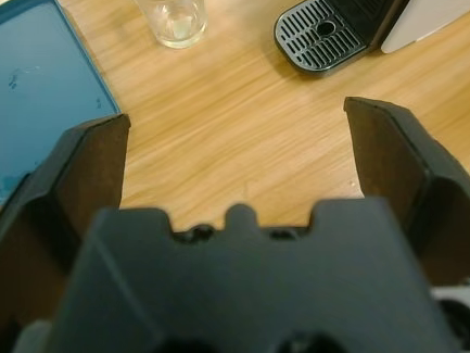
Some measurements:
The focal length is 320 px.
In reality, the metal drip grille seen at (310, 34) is 0.08 m wide.
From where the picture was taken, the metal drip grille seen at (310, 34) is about 0.34 m away.
